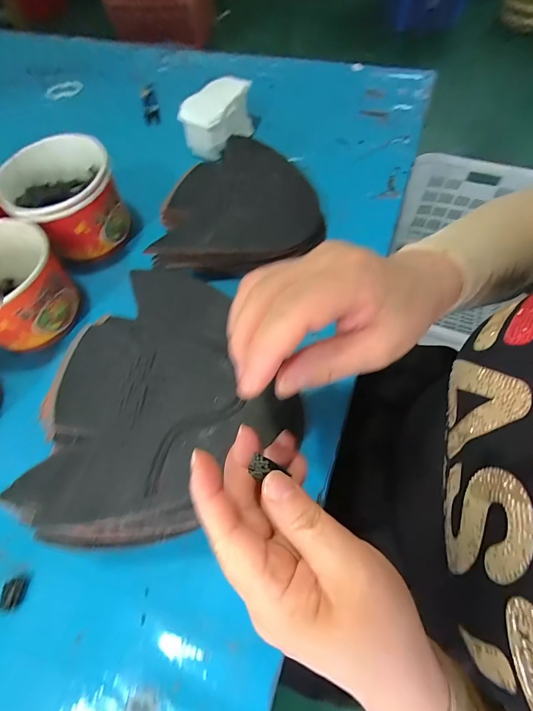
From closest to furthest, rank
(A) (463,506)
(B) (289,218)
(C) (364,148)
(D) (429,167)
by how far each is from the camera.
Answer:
(A) (463,506), (B) (289,218), (C) (364,148), (D) (429,167)

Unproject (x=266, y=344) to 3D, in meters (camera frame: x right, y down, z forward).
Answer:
(0.000, -0.005, 0.144)

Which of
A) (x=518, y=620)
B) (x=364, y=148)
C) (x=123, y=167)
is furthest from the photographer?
(x=123, y=167)

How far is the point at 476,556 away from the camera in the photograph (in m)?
0.176

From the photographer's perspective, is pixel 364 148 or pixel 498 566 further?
pixel 364 148

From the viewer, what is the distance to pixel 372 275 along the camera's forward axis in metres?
0.148

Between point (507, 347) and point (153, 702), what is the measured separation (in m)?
0.332

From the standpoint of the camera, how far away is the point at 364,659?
0.141 meters

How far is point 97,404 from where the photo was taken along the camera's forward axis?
24.5 cm

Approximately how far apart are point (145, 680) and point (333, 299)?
11.65 inches

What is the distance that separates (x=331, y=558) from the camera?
147 mm

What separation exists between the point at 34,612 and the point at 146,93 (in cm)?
71.6

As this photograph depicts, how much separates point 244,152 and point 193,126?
9.0 cm

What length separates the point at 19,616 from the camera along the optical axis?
255 millimetres

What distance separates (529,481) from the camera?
16.5 centimetres

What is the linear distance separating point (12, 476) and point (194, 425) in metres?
0.213

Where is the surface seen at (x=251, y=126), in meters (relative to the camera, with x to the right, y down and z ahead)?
(-0.021, -0.339, 0.491)

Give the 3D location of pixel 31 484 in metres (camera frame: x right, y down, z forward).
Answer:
(-0.163, 0.089, 0.230)

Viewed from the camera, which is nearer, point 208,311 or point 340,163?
point 208,311

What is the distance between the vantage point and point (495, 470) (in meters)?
0.180

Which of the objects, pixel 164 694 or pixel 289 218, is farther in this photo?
pixel 289 218

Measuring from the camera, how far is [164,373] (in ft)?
0.819

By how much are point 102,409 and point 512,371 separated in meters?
0.267
